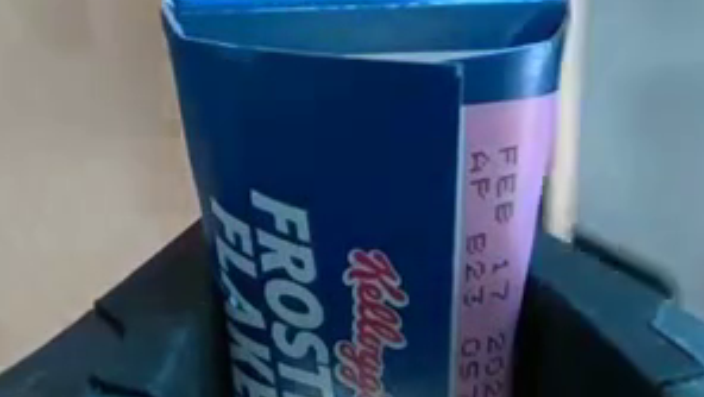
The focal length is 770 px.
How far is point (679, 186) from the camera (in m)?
1.370
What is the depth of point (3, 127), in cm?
21.8
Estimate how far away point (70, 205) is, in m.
0.224
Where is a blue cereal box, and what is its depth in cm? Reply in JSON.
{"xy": [367, 41], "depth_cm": 6.8}
